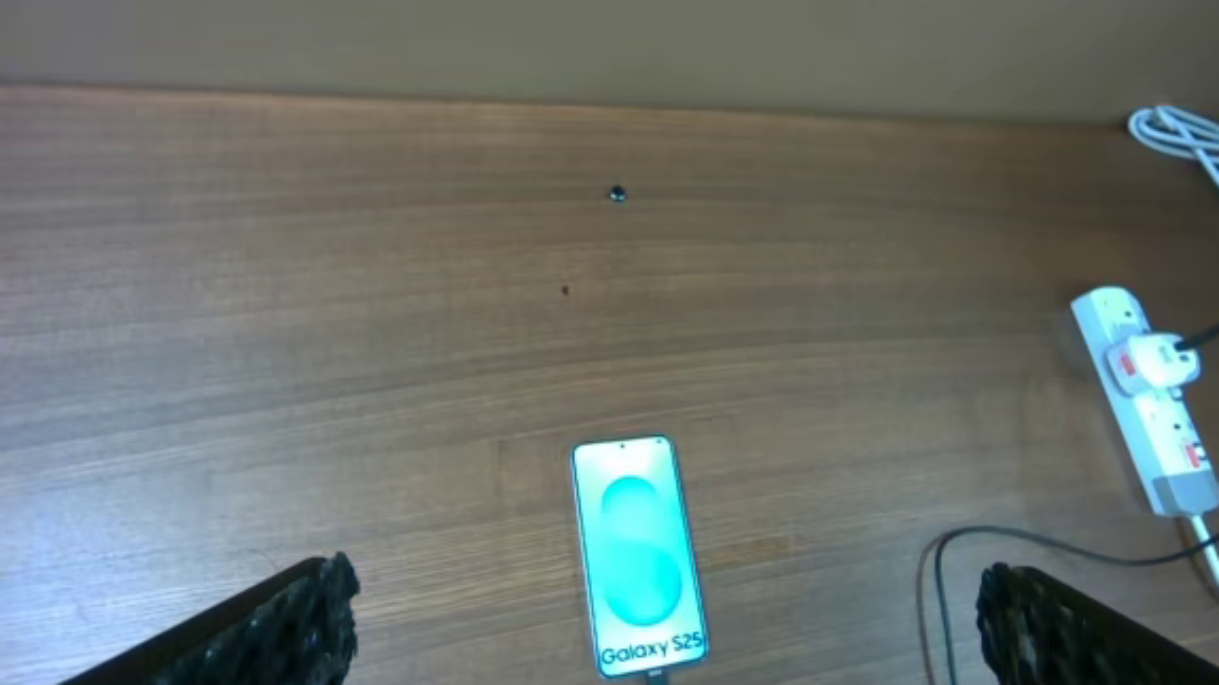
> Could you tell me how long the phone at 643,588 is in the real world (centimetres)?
14.2 centimetres or so.
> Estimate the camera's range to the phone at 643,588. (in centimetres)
About 43.2 centimetres from the camera.
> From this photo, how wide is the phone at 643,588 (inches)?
About 2.8 inches across.
